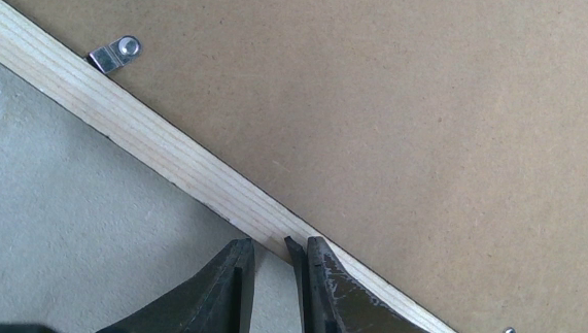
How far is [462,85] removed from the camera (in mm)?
185

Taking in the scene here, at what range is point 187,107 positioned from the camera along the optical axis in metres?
0.148

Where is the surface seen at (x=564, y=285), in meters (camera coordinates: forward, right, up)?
(0.206, 0.129, -0.056)

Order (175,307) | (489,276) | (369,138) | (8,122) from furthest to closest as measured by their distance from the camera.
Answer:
(489,276)
(369,138)
(8,122)
(175,307)

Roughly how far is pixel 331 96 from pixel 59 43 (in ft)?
0.294

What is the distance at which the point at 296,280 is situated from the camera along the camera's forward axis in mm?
168

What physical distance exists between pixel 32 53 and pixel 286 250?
9.7cm

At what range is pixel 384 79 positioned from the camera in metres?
0.172

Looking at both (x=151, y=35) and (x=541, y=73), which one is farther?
(x=541, y=73)

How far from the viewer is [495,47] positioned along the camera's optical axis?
190 millimetres

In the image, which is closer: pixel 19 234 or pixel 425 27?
pixel 19 234

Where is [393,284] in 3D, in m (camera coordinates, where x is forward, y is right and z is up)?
(0.175, 0.040, -0.047)

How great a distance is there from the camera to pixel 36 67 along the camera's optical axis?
126mm

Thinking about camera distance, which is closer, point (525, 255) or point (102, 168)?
point (102, 168)

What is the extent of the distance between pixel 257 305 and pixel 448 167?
95 mm

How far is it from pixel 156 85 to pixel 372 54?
81 mm

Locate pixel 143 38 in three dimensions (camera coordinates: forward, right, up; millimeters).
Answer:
(143, -48, 41)

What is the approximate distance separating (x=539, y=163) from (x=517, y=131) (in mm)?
20

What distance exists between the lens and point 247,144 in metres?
0.155

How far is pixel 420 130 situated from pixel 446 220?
0.129ft

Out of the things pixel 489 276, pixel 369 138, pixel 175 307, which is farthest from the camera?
pixel 489 276

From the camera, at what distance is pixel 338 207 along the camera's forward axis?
0.166 m

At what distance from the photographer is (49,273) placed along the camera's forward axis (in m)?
0.142
